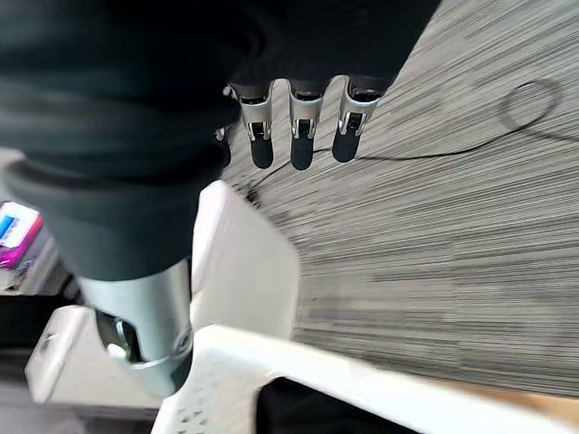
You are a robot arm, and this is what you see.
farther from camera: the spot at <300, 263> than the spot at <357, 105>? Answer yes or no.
Yes.
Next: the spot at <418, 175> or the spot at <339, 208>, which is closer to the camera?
spot at <418, 175>
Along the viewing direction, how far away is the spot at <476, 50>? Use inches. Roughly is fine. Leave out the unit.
31
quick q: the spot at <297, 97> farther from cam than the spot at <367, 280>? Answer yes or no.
No.
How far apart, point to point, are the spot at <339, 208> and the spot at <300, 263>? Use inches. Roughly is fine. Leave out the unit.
9
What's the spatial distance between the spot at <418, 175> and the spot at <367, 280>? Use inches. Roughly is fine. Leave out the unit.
12
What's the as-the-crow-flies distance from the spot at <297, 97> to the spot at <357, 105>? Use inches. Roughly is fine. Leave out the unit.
1
